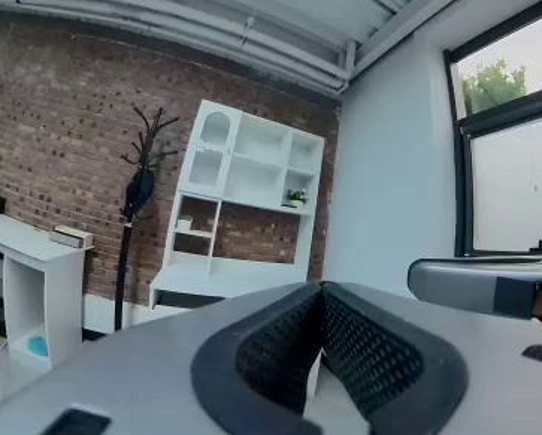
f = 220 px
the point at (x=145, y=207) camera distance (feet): 5.8
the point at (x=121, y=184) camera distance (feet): 5.6
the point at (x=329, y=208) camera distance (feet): 7.3
